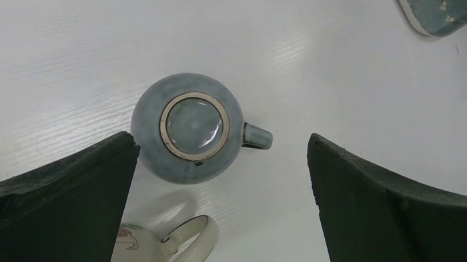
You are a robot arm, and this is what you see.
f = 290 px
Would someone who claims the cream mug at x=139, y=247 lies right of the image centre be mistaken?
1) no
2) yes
2

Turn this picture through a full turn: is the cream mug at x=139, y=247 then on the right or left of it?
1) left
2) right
1

